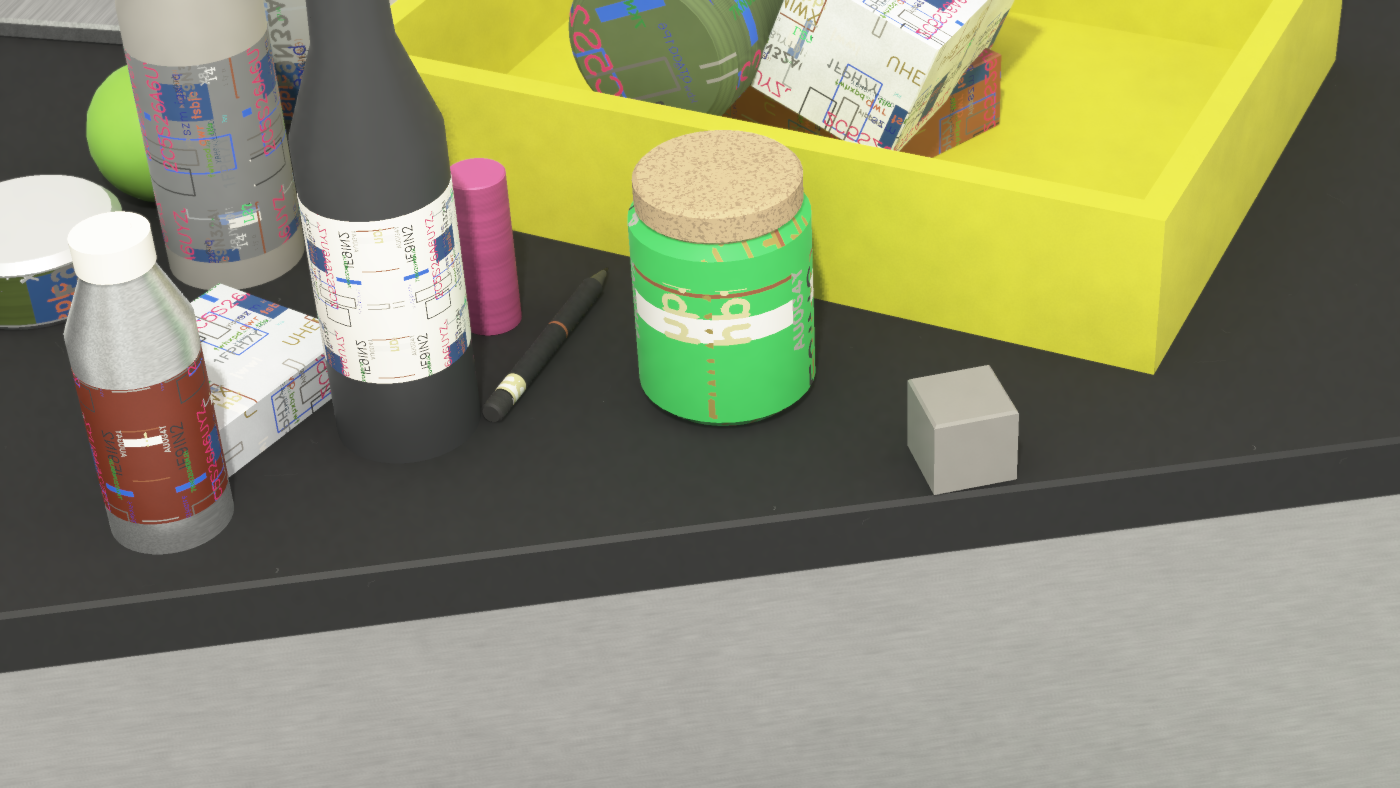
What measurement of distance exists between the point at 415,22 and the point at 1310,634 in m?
1.061

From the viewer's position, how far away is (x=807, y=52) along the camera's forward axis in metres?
1.072

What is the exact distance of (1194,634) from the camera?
1929mm

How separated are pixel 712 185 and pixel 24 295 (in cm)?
32.6

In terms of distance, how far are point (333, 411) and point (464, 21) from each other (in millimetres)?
268

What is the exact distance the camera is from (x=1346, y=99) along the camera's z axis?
46.59 inches

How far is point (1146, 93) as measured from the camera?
3.911 ft

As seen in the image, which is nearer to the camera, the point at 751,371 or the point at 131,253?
the point at 131,253

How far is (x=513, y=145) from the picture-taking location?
109.2 cm

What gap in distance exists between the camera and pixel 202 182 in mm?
1058

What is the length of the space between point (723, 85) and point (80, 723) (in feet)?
3.481

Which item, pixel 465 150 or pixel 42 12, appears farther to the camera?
pixel 42 12

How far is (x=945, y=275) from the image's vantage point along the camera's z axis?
3.354 feet

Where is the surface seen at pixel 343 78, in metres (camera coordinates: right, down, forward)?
(-0.132, -0.117, 0.888)

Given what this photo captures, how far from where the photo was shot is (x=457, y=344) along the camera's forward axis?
0.962 meters

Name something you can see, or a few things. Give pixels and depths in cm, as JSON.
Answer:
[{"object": "block", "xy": [962, 429], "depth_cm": 92.6}, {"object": "bottle", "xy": [144, 391], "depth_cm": 89.2}]

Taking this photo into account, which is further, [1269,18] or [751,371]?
[1269,18]

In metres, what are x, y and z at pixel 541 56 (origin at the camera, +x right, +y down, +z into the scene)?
(-0.083, -0.177, 1.256)
